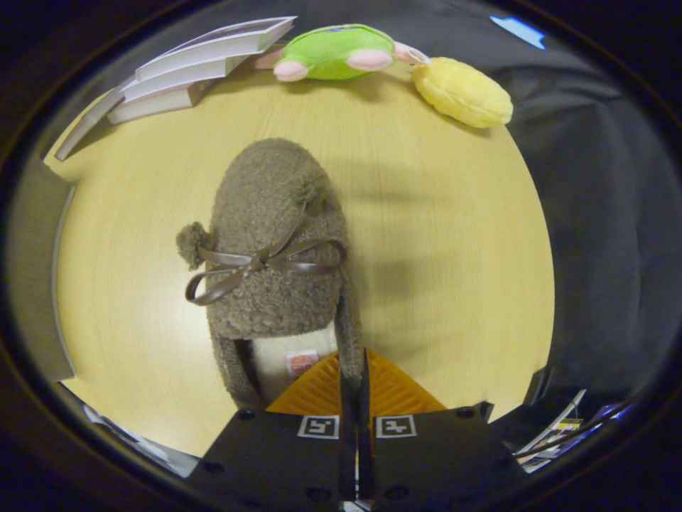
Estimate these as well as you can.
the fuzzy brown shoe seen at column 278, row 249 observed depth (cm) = 10
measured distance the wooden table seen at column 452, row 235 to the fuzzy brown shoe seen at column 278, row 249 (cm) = 18
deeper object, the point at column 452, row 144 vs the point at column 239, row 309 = point at column 452, row 144
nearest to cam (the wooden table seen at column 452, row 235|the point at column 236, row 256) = point at column 236, row 256
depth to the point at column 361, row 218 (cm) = 20
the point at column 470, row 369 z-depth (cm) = 18
